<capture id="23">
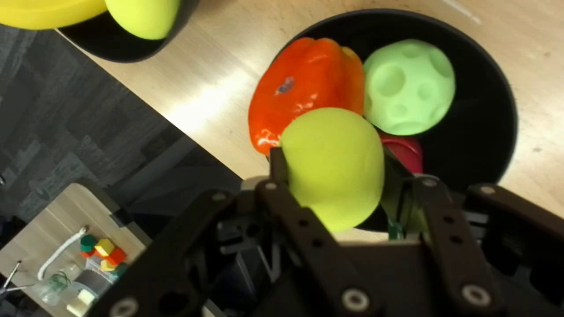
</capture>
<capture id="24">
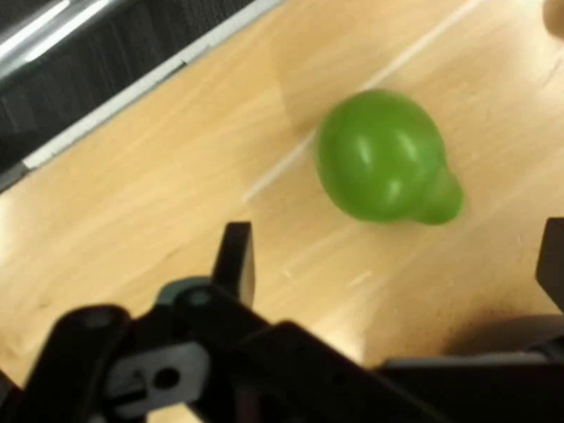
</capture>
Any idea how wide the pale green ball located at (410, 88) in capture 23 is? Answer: About 0.053m
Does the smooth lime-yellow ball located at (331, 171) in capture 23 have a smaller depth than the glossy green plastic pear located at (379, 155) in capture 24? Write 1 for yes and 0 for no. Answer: 1
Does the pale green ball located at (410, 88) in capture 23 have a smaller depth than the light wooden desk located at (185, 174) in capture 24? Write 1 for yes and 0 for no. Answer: 1
